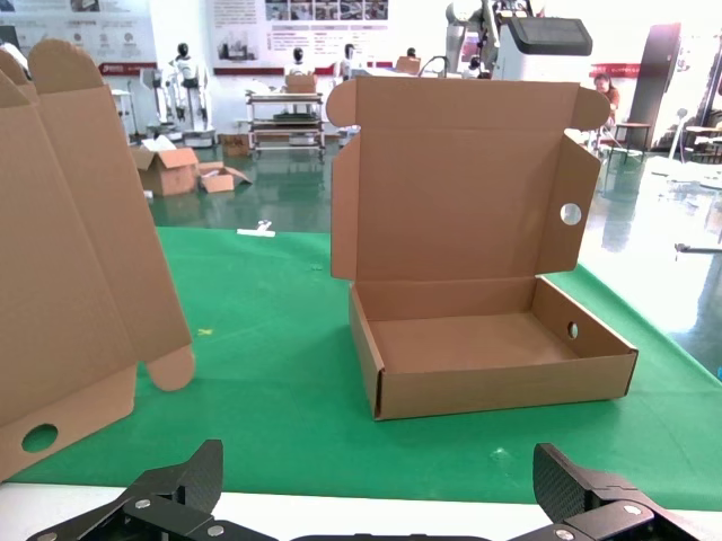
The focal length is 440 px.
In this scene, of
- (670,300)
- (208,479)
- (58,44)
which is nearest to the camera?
(208,479)

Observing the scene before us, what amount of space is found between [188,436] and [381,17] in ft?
17.133

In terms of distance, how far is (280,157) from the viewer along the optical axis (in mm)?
4883

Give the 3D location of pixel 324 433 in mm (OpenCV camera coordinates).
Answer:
(-32, 130, 358)

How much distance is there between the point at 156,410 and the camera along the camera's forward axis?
37.1cm

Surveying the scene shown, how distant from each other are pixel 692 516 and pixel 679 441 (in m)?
0.083

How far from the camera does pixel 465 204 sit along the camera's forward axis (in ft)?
1.551

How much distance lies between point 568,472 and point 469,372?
246 millimetres

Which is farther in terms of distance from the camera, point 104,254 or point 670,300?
point 670,300

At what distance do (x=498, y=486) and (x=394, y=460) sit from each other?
3.01 inches

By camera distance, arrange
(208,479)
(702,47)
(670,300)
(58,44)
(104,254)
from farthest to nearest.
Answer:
(702,47) → (670,300) → (104,254) → (58,44) → (208,479)

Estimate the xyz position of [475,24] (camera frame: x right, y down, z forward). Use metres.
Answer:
(0.452, -1.004, 1.766)

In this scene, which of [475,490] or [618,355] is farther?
[618,355]

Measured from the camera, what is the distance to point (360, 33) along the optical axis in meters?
4.746

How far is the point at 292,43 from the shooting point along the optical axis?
4.765 metres

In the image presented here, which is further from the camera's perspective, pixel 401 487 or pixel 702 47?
pixel 702 47

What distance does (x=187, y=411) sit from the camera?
372 mm

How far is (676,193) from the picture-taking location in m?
3.598

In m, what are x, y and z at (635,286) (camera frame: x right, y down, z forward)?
(1.251, 0.063, 2.013)

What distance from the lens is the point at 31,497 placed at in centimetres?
29.1

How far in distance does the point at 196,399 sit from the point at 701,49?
5.480 metres

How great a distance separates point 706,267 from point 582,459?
2.536 metres

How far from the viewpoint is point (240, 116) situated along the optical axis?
16.312ft
